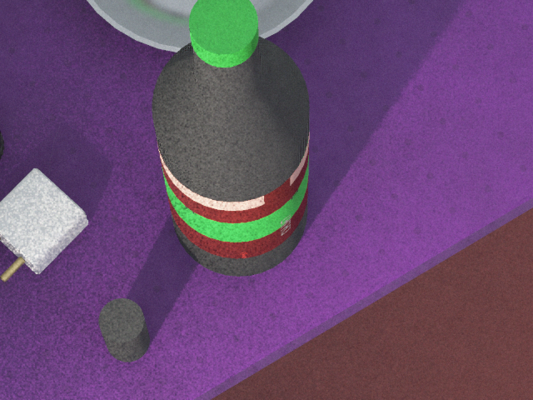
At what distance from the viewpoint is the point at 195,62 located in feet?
3.348

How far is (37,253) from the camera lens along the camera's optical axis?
124.5 cm

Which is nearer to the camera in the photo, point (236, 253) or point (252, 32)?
point (252, 32)

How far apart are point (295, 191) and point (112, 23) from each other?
179 mm

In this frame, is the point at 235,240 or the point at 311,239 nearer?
the point at 235,240

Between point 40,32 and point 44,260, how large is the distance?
14.0 cm

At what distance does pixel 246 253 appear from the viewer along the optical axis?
1219mm

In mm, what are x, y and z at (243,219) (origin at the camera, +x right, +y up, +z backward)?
(-12, -10, -1154)

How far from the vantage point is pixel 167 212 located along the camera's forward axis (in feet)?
4.191

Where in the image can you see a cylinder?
[124, 330]

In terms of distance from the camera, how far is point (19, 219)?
1250mm

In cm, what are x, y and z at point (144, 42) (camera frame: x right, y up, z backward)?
(-6.8, 8.8, -127.3)

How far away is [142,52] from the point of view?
1.304 meters

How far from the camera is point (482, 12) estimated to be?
130.8 centimetres

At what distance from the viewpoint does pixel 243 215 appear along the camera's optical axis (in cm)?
114.7

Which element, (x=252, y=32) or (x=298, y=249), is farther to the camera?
(x=298, y=249)

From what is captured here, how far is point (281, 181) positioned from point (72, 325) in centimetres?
19.8

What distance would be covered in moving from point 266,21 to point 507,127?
0.149 meters
